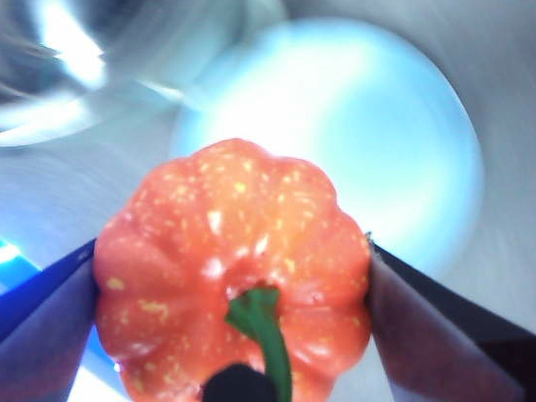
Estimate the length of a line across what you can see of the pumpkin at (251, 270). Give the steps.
Real size ≈ 6.9 cm
Endpoints: (94, 270), (367, 270)
Size in the image = 367 − 94 = 273 px
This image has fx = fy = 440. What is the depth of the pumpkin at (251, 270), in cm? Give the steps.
Distance = focal length × real size ÷ size in the image = 440 × 6.9 ÷ 273 = 11.1 cm
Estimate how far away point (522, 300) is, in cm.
32.3
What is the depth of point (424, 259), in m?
0.315
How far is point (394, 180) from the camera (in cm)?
32.1
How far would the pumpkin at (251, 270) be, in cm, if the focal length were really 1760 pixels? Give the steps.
Distance = focal length × real size ÷ size in the image = 1760 × 6.9 ÷ 273 = 44.5 cm
